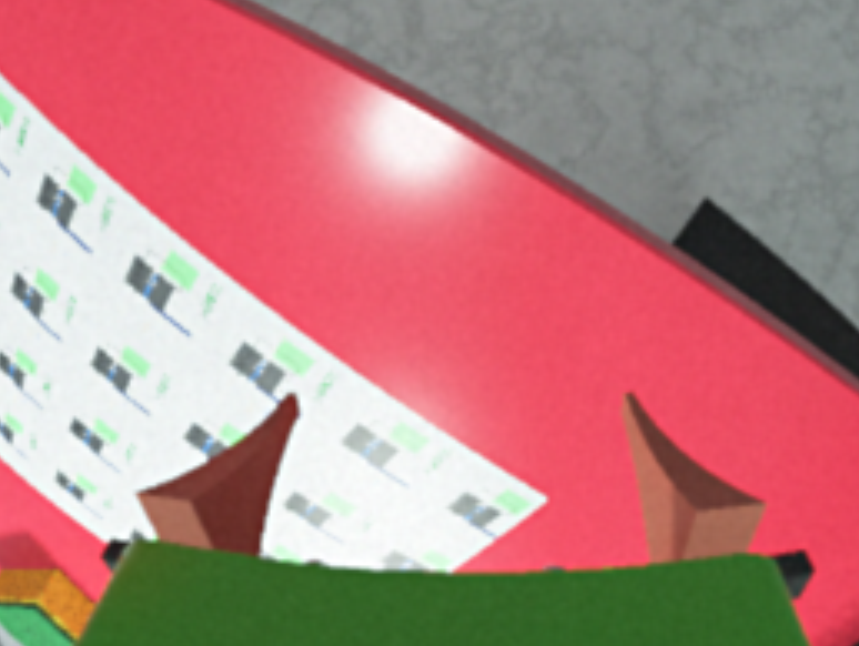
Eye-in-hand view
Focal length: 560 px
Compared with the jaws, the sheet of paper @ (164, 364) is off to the left.
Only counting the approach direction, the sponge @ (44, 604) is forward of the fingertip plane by 3 cm.
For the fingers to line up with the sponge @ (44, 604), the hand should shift 29 cm to the left.
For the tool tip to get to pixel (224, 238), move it 8 cm to the left, 2 cm up and 6 cm forward.
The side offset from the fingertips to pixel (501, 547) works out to 1 cm to the right.
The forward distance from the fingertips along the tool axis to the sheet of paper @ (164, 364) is 6 cm.
